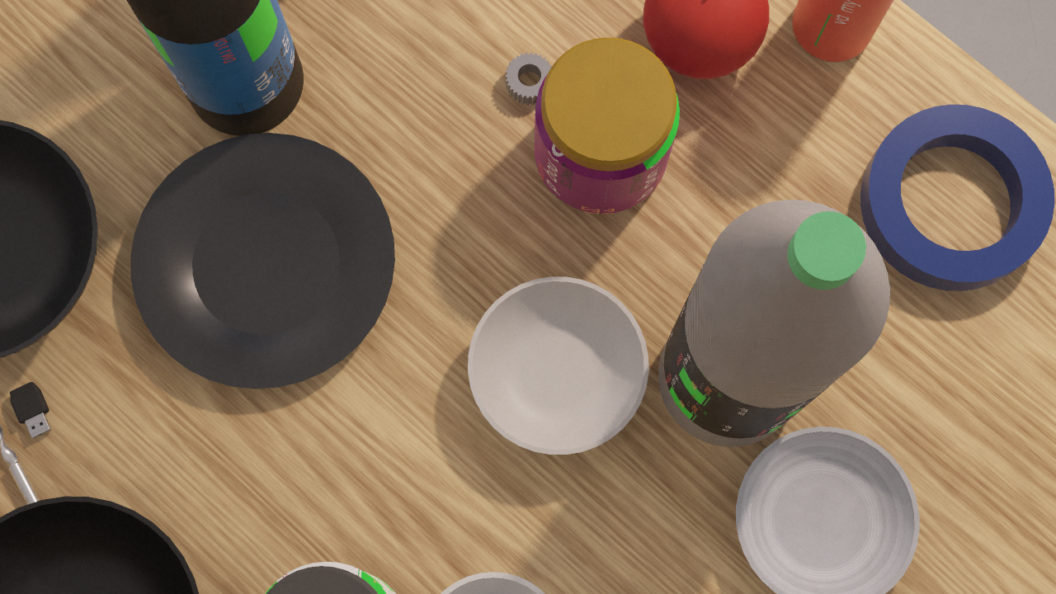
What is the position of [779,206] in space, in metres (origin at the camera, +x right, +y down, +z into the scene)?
(0.117, -0.042, 0.688)

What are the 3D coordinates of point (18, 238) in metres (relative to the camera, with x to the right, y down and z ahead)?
(-0.321, -0.037, 0.931)

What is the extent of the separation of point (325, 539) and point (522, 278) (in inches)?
7.94

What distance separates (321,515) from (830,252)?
408mm

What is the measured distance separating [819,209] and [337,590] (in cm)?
31.9

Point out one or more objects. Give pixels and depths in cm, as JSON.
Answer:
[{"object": "bottle", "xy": [772, 321], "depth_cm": 65.5}, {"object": "plug", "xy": [30, 408], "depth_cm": 90.3}]

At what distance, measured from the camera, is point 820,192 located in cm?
94.4

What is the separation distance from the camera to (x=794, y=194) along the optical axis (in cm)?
94.4

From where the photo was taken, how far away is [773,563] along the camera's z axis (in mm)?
882

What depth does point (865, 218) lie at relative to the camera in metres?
0.935

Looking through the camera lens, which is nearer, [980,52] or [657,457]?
[657,457]

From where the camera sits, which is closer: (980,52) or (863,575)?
(863,575)

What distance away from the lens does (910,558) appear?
870 millimetres

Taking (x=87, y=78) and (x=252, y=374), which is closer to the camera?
(x=252, y=374)

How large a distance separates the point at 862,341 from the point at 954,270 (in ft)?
0.856

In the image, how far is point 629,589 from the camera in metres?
0.887

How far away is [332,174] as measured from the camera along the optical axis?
93.3 cm

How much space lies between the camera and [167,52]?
82.9 cm
